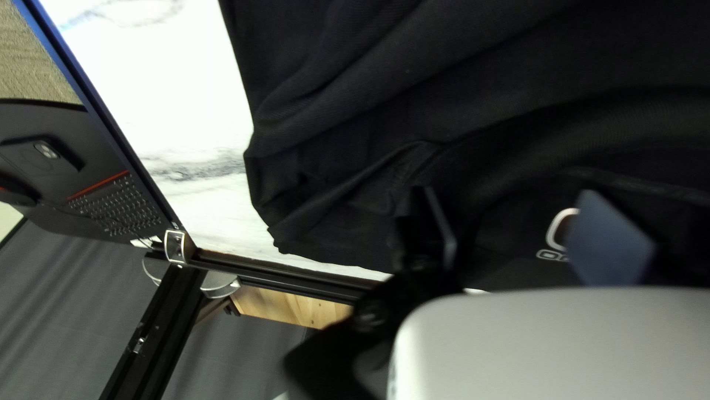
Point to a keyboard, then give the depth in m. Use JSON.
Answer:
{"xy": [121, 207], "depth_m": 0.719}

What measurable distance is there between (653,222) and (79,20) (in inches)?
11.38

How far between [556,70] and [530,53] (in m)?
0.013

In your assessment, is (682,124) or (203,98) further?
(203,98)

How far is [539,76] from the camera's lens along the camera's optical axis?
15.2 cm

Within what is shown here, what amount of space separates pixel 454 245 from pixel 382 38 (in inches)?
3.17

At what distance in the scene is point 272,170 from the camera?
0.221 m

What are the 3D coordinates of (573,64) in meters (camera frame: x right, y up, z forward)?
(0.086, 0.052, 0.145)

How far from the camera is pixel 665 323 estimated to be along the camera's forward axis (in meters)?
0.072

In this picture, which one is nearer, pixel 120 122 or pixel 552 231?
pixel 552 231

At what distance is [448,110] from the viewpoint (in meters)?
0.173

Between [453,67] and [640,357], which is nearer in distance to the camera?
[640,357]

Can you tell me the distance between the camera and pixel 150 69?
208 mm

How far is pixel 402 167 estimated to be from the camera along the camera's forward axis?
20.1cm

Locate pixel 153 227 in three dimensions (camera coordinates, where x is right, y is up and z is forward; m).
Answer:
(-0.366, -0.049, 0.749)

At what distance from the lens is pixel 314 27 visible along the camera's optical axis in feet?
0.526

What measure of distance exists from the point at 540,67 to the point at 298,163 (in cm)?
12.3

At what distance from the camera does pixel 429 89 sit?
16.9 centimetres
